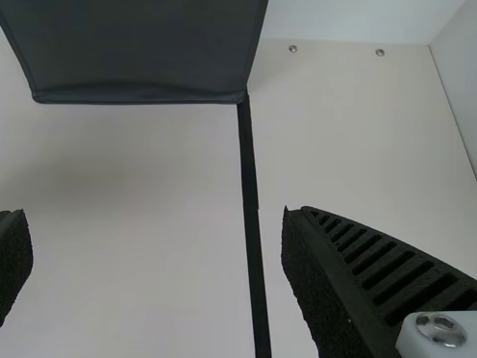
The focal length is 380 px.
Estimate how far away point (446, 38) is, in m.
0.567
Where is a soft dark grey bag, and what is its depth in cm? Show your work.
Position in the image: (100, 34)
Edge pixels: (6, 34), (259, 34)
Span in pixels = 259 - 6 = 253 px
True span: about 28.9 cm
Depth = focal length * true span / span in pixels = 380 * 28.9 / 253 = 43.4 cm
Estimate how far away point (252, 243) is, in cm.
45.3
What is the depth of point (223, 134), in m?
0.517
